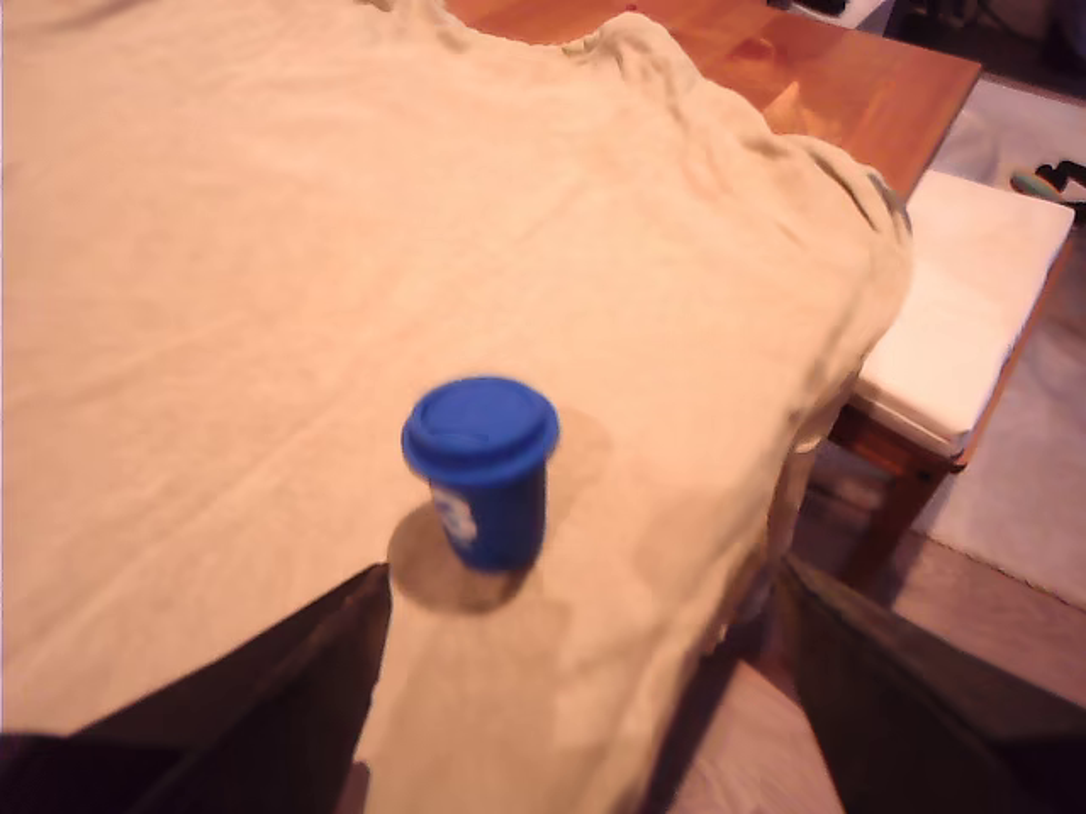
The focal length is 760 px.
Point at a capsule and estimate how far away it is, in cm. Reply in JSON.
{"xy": [481, 468], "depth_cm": 16.1}
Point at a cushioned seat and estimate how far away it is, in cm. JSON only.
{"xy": [959, 306], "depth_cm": 71.7}
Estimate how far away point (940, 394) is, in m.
0.637
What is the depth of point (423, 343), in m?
0.248
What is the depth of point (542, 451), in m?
0.166
